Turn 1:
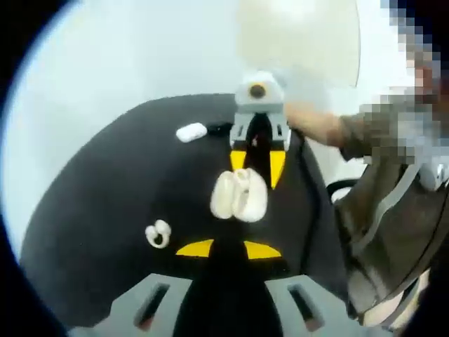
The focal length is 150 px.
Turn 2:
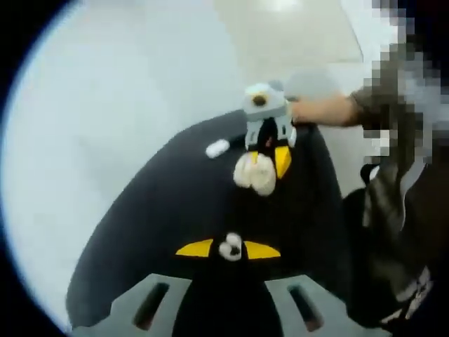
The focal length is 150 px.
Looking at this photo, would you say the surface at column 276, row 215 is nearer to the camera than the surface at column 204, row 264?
no
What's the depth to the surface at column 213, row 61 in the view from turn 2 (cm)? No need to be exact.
56
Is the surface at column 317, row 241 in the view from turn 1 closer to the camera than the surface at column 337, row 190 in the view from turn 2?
yes
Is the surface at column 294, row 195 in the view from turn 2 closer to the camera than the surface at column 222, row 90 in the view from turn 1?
yes
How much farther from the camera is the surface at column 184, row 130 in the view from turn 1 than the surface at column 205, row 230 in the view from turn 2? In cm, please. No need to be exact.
8
